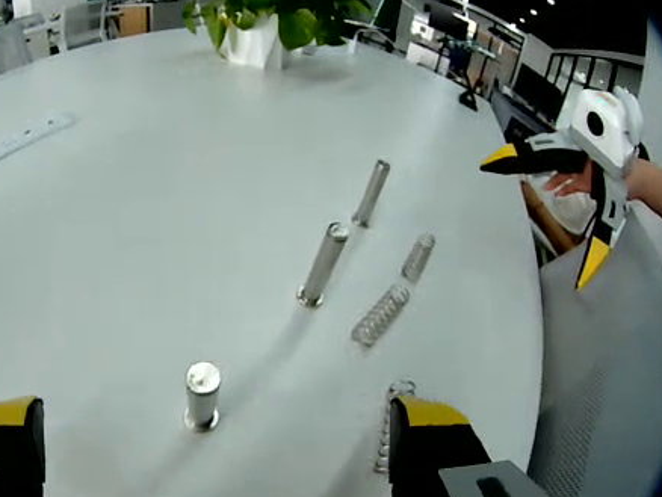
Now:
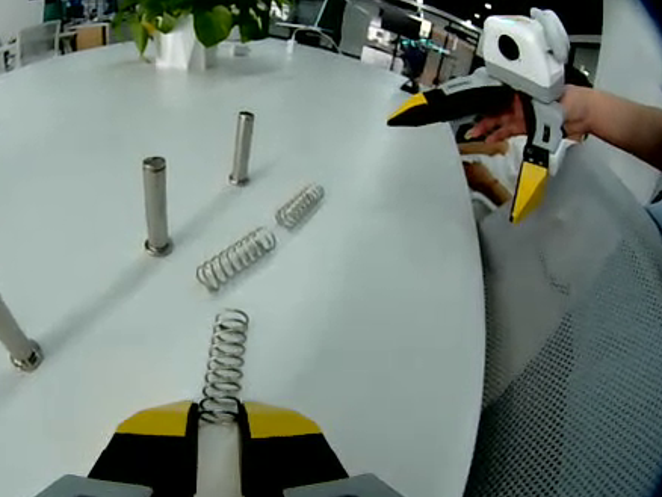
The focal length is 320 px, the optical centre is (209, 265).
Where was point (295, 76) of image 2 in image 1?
[367, 85]
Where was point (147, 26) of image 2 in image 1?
[225, 20]
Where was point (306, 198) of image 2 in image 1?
[423, 250]
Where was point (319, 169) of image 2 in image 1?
[421, 210]
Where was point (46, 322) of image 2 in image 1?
hidden
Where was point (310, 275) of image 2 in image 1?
[431, 330]
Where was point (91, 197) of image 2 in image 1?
[222, 228]
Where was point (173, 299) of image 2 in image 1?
[331, 356]
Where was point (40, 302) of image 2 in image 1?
[198, 358]
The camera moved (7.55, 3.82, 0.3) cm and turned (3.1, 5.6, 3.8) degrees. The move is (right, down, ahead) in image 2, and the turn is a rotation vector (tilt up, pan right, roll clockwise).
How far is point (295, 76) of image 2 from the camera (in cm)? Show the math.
In image 1: (367, 85)
Lens distortion: too large to triangulate
Estimated depth ≈ 63.0 cm
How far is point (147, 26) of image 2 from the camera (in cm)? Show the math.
In image 1: (225, 20)
Lens distortion: too large to triangulate
Estimated depth ≈ 51.7 cm
